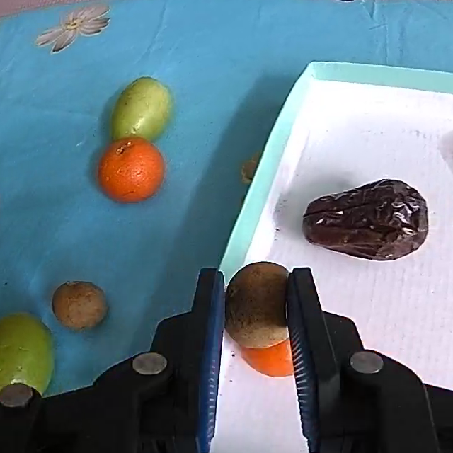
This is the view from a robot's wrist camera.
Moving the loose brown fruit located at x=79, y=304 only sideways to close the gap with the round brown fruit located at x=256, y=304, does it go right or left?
Right
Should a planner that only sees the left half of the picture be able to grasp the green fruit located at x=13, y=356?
Yes
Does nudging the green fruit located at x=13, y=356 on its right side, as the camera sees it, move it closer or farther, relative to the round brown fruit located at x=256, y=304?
Farther
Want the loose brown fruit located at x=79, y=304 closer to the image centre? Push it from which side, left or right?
Left
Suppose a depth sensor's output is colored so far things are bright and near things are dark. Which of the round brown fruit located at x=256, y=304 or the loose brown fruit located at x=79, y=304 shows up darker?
The round brown fruit
